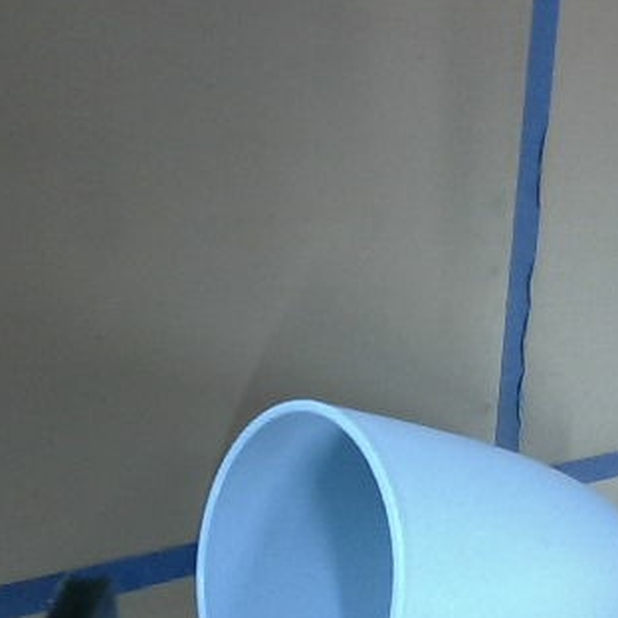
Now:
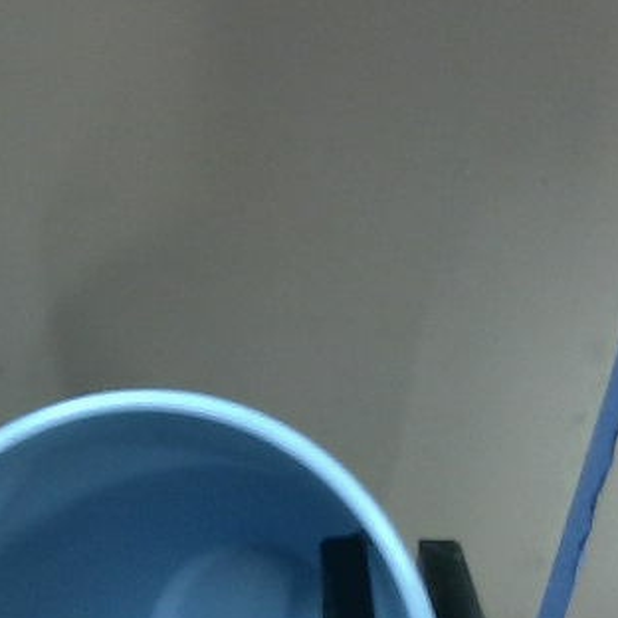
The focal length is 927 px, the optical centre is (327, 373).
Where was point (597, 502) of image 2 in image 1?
[525, 345]
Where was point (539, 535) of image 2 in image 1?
[481, 385]
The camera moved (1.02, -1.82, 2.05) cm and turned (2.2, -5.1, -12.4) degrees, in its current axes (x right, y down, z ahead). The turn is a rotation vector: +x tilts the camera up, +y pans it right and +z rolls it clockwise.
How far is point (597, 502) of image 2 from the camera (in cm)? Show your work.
Match in image 1: (525, 345)
Lens distortion: small
Corrected for the turn = (525, 345) rotated by (-2.2, 5.1, 12.4) degrees = (610, 433)
Disparity in y = 433 - 502 = -69 px
Pixels from centre = 433 - 373 = 60 px
Depth = (focal length * move down - pixels from centre * move ahead) / disparity = (927 * (-1.82) - 60 * 2.05) / (-69) = (-1687.14 - 123) / (-69) = -1810.14 / (-69) = 26.2 cm
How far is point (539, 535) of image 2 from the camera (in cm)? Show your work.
Match in image 1: (481, 385)
Lens distortion: small
Corrected for the turn = (481, 385) rotated by (-2.2, 5.1, 12.4) degrees = (557, 463)
Disparity in y = 463 - 535 = -72 px
Pixels from centre = 463 - 373 = 90 px
Depth = (focal length * move down - pixels from centre * move ahead) / disparity = (927 * (-1.82) - 90 * 2.05) / (-72) = (-1687.14 - 184.5) / (-72) = -1871.64 / (-72) = 26.0 cm
